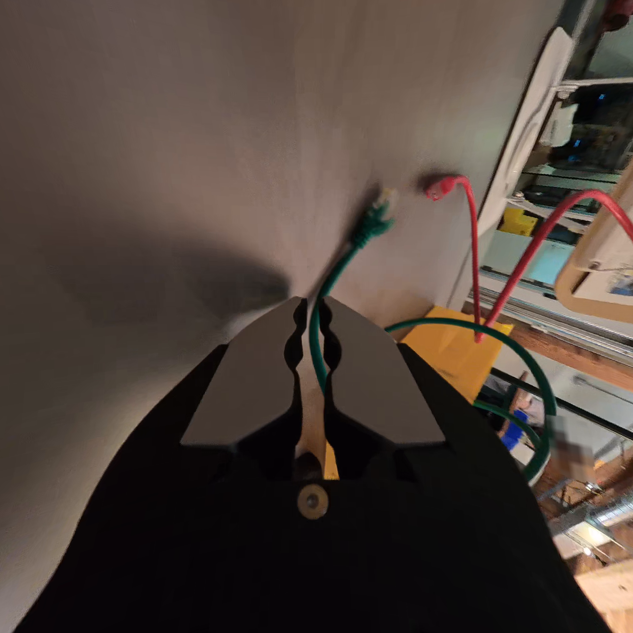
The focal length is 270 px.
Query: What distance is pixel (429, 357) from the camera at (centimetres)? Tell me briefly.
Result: Roughly 32.6 cm.
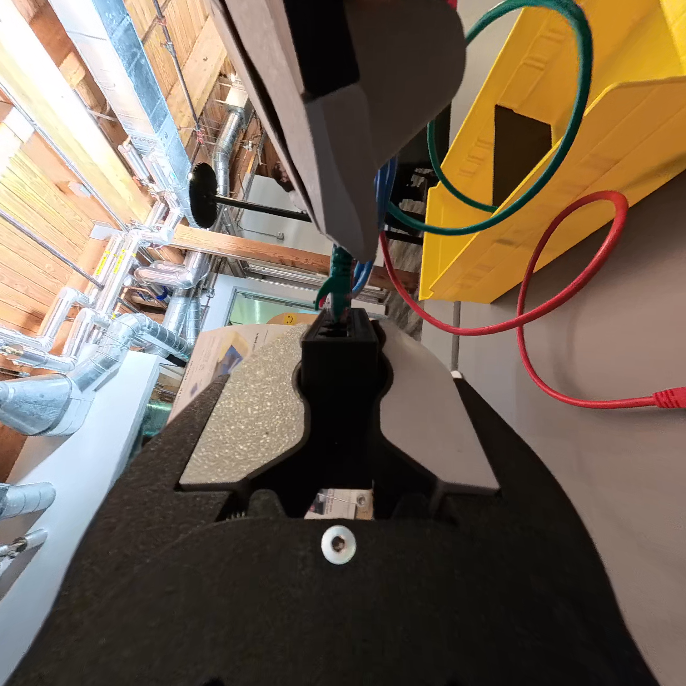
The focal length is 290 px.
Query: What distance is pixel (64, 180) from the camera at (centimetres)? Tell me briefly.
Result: Roughly 243.9 cm.
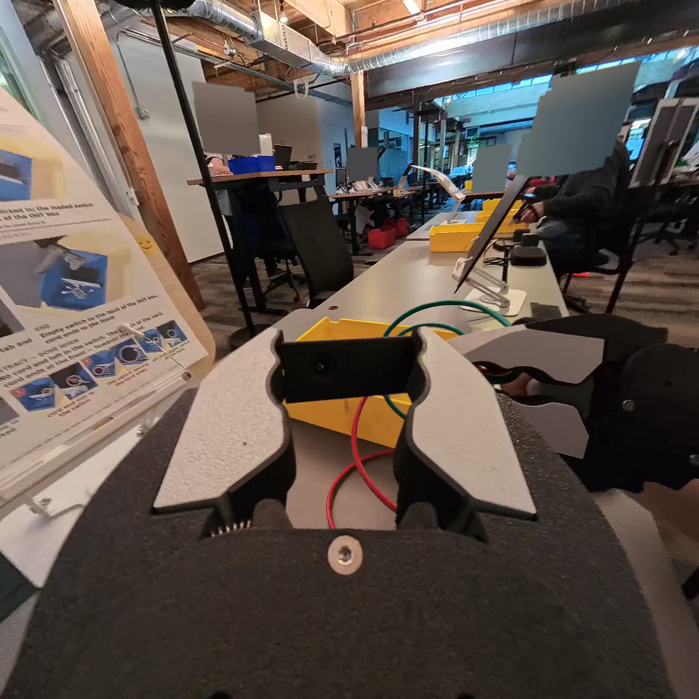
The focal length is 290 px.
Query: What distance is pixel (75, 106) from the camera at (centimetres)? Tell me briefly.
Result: Roughly 326.3 cm.
